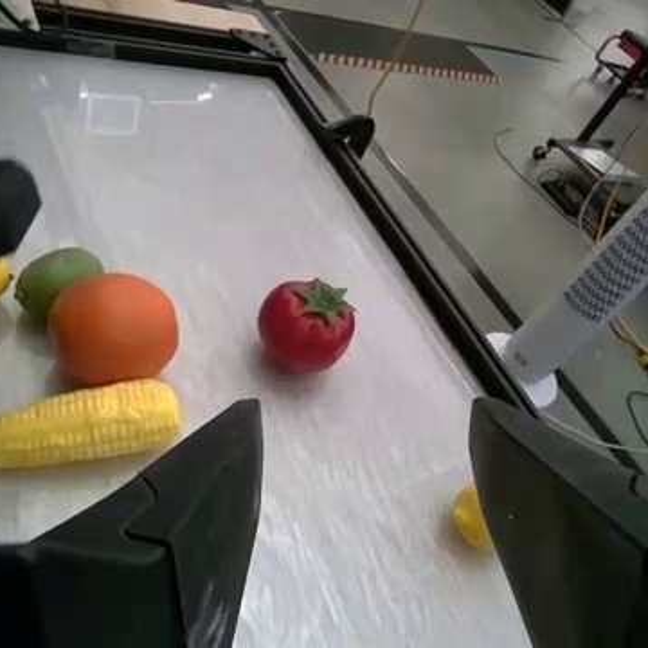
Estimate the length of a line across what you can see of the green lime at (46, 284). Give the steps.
Actual span ≈ 5.5 cm
Opposite edges: (21, 307), (86, 250)
Span in the image = √((86 − 21)² + (307 − 250)²) = 86 px
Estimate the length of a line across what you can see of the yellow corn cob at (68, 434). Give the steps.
Actual span ≈ 4.0 cm
Opposite edges: (61, 392), (74, 463)
Span in the image = √((74 − 61)² + (463 − 392)²) = 72 px
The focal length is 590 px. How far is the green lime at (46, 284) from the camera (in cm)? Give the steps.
Distance = focal length × actual span ÷ span in the image = 590 × 5.5 ÷ 86 = 37.7 cm
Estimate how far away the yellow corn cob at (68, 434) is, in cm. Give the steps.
Distance = focal length × actual span ÷ span in the image = 590 × 4.0 ÷ 72 = 32.8 cm
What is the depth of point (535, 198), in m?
2.92
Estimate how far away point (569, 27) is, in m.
5.11
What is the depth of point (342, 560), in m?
0.37
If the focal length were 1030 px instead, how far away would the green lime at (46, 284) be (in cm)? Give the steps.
Distance = focal length × actual span ÷ span in the image = 1030 × 5.5 ÷ 86 = 65.9 cm
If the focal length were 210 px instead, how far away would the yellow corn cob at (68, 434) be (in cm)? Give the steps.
Distance = focal length × actual span ÷ span in the image = 210 × 4.0 ÷ 72 = 11.7 cm
